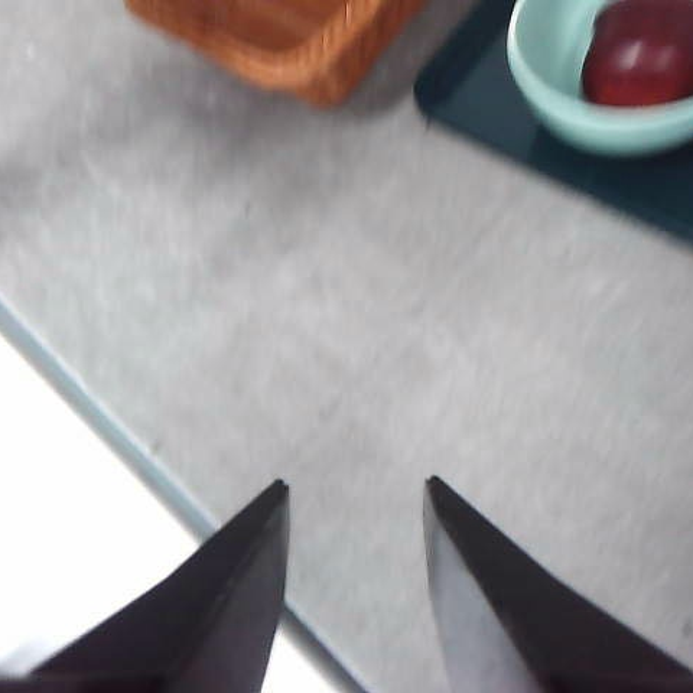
Operator: how far away is the teal bowl near column 549, row 39 from the camera in this shot
(Unit: metres) Leave out the unit.
Robot: 0.349
Operator: Relative to the gripper's current aim, how far over and up or down is the teal bowl near column 549, row 39? (Unit: metres) Leave out the unit. Use signs: + is left and up.
Robot: [-0.104, 0.098]
Operator: Where does the wicker basket near column 311, row 49 lie vertically with respect to the gripper's line of approach, according to the wrist camera? (Unit: metres) Leave out the unit. Positive means up.
Robot: 0.093
